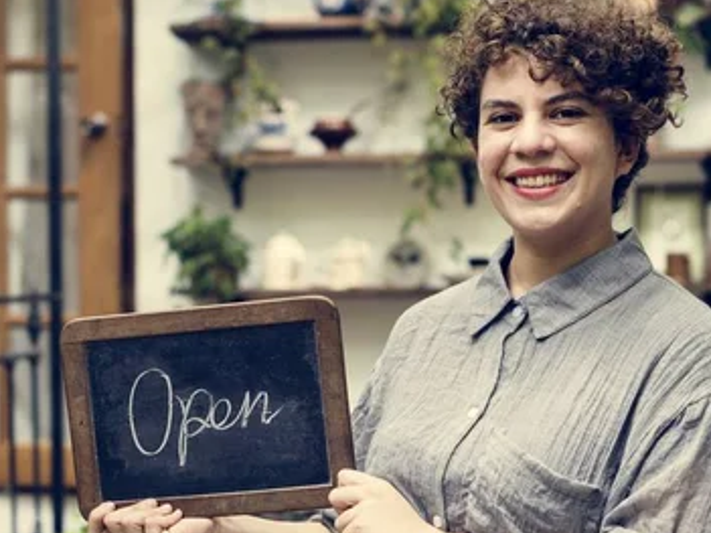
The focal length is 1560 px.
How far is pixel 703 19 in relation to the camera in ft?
14.5

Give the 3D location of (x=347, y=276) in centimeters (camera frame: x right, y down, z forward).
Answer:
(-2, 3, 453)

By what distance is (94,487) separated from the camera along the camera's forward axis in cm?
174

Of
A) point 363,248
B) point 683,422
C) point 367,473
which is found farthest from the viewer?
point 363,248

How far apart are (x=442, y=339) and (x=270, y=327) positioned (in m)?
0.21

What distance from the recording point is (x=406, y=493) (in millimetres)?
1553

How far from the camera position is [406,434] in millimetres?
1563

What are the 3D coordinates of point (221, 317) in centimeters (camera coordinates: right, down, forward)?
(-15, 6, 172)

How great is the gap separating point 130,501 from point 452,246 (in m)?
2.96

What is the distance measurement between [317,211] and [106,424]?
3024 mm

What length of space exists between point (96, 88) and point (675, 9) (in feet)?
5.67

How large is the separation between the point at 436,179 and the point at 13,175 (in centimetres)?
131

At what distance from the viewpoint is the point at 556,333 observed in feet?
5.00

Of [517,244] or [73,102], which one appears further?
[73,102]

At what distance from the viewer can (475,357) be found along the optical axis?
5.16 ft

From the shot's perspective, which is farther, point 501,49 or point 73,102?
point 73,102

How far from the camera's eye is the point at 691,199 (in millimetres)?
4523

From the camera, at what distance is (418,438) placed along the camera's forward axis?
155cm

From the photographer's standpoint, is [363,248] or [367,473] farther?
[363,248]

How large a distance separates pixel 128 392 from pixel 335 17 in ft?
9.75

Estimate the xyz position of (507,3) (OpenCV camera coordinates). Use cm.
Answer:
(15, -26, 157)

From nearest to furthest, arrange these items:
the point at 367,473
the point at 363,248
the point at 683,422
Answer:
1. the point at 683,422
2. the point at 367,473
3. the point at 363,248

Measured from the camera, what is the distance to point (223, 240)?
14.9 ft
